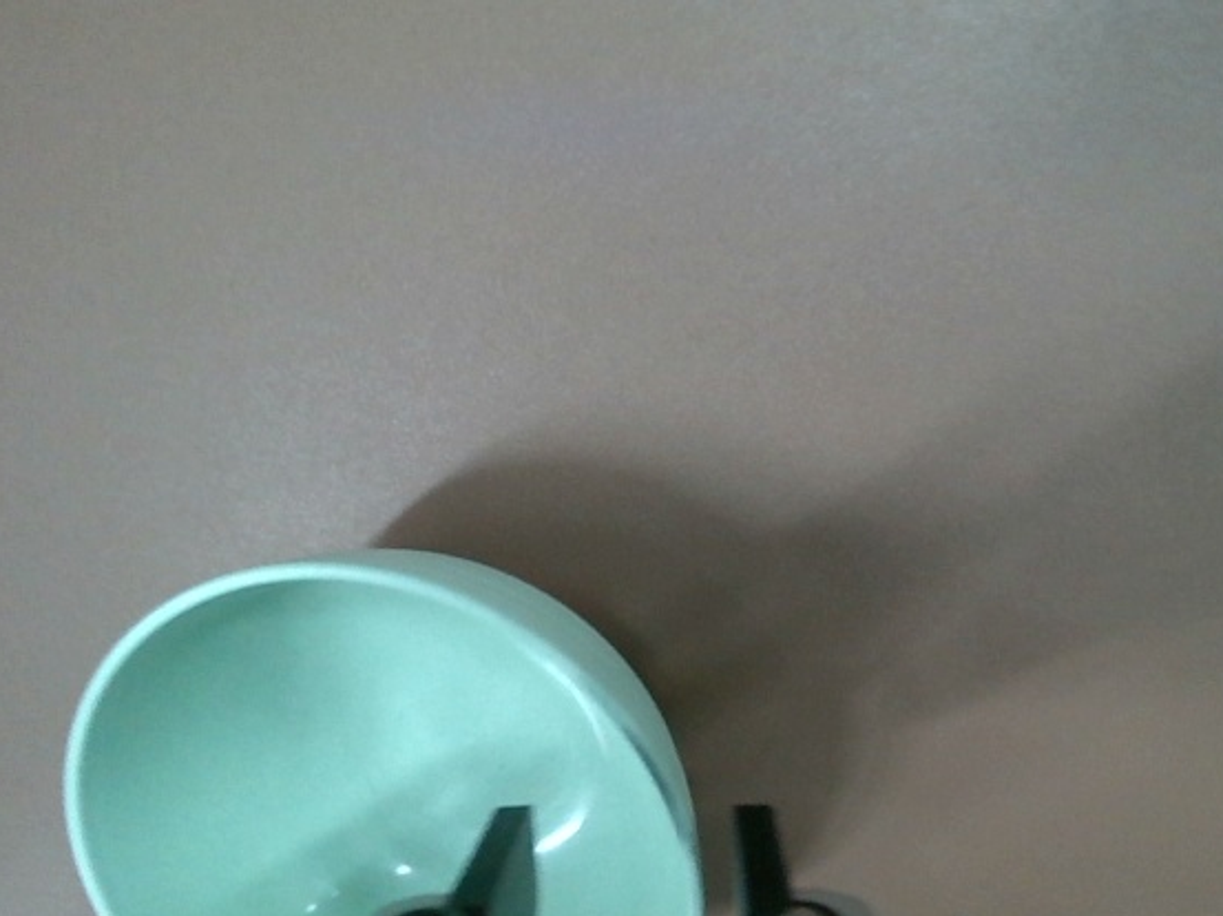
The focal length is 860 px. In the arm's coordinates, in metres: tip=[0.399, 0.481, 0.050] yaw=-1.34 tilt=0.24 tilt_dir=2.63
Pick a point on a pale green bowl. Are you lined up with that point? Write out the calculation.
Pale green bowl: pixel (299, 742)
Spot straight below the gripper: (653, 792)
Offset right in the image ≈ -0.076 m
Offset up in the image ≈ 0.011 m
Image right, in the arm's axes = (cos(yaw), sin(yaw)) = (cos(-1.34), sin(-1.34)) = (0.229, -0.973)
Image up, in the arm's axes = (-sin(yaw), cos(yaw)) = (0.973, 0.229)
Move = offset right * image right + offset up * image up = -0.076 * (0.229, -0.973) + 0.011 * (0.973, 0.229) = (-0.007, 0.076) m
Target = tip + move = (0.399, 0.481) + (-0.007, 0.076) = (0.392, 0.557) m
Length of the move = sqrt((-0.007)^2 + 0.076^2) = 0.076 m
Lined up (within 0.02 m)? 0.076 >= 0.02, so no
